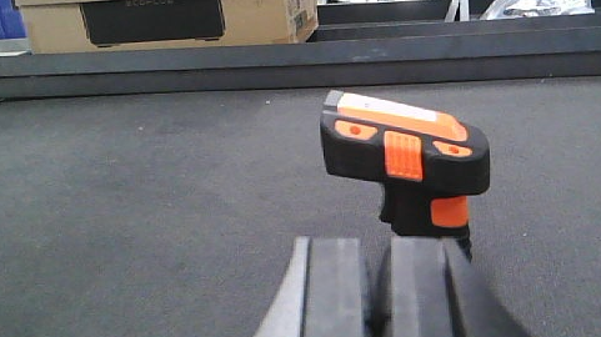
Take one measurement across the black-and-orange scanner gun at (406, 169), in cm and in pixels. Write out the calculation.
Real size: about 9.6 cm
Opposite edges: (322, 146), (484, 191)
Size in pixels = sqrt((484 - 322)^2 + (191 - 146)^2) = 168 px
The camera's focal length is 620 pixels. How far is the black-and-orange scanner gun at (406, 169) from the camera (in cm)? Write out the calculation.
Depth = focal length * real size / size in pixels = 620 * 9.6 / 168 = 35.4 cm
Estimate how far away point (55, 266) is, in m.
0.57
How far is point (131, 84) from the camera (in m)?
1.08
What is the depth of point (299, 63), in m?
1.02
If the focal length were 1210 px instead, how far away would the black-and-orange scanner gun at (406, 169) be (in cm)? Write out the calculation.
Depth = focal length * real size / size in pixels = 1210 * 9.6 / 168 = 69.1 cm
